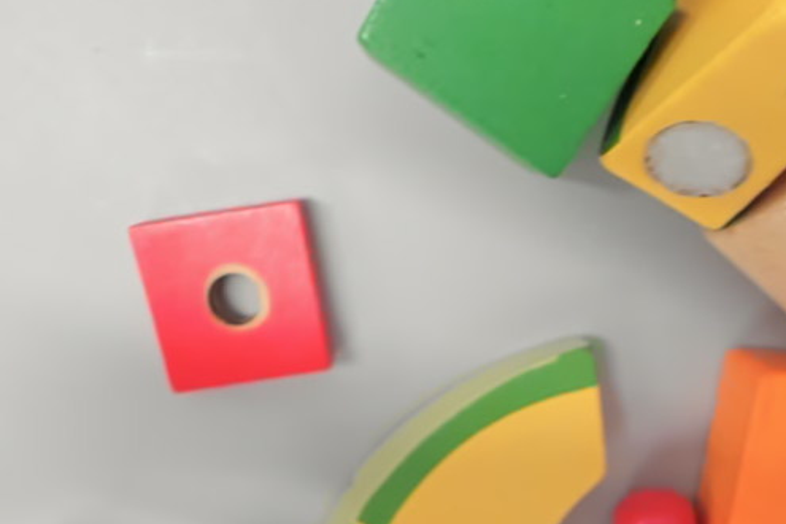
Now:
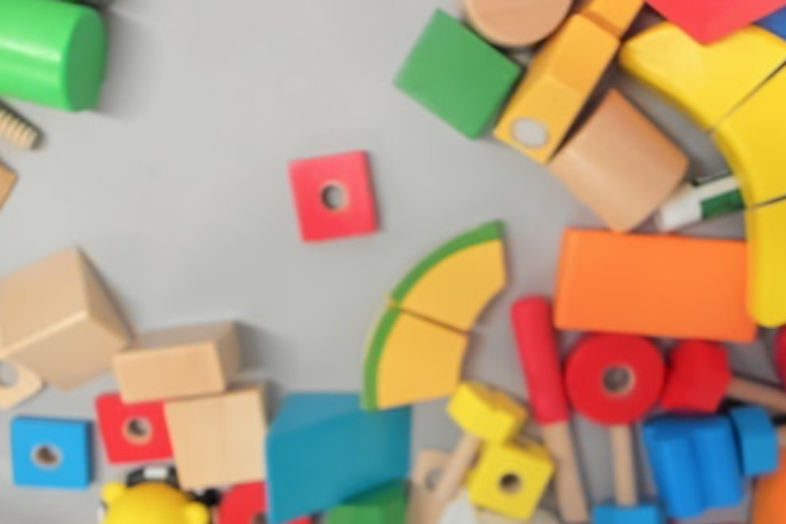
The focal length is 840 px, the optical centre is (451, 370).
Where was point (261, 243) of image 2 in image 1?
[90, 391]
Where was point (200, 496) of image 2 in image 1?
out of view
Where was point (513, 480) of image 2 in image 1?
out of view
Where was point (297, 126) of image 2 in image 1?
[156, 145]
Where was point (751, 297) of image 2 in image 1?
out of view
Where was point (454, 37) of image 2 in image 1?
out of view
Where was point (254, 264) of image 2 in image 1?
[79, 432]
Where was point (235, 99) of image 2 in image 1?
[15, 87]
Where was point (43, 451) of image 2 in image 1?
out of view
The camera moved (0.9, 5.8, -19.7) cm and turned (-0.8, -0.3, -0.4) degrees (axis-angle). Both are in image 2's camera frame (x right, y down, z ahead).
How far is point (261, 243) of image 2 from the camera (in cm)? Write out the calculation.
Same point in image 1: (90, 391)
Lens distortion: small
With the camera's turn undone = (90, 391) rotated by (0.8, 0.3, 0.4) degrees = (95, 377)
Disparity in x = 95 − 261 = -166 px
Pixels from centre = 95 − 451 = -356 px
Depth = (focal length × move right − pixels from centre × move ahead) / disparity = (840 × 0.9 − (-356) × (-19.7)) / (-166) = (756 − 7013.2) / (-166) = -6257.2 / (-166) = 37.7 cm
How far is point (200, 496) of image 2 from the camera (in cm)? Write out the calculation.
Same point in image 1: out of view, so can't triangulate
Depth by eye ≈ 39.8 cm
